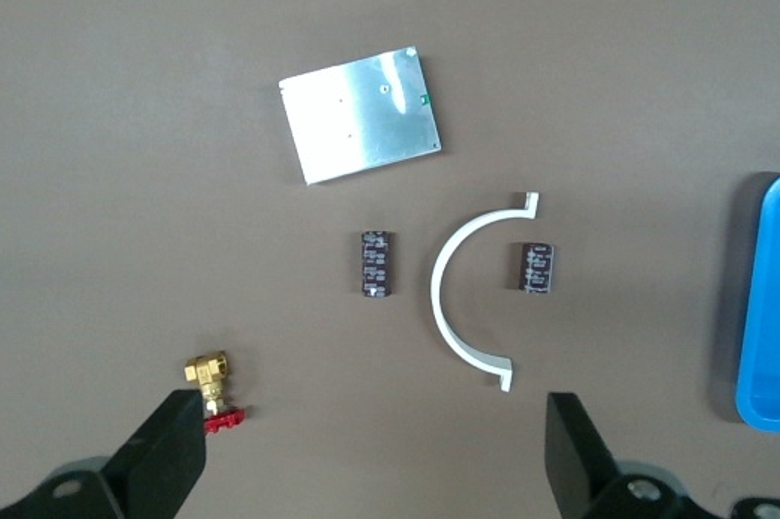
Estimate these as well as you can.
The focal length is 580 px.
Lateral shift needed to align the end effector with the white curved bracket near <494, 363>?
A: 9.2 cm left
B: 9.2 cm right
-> B
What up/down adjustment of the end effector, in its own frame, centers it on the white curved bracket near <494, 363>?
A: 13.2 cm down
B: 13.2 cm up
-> A
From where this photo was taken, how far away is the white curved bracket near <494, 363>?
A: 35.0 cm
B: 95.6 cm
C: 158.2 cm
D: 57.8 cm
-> D
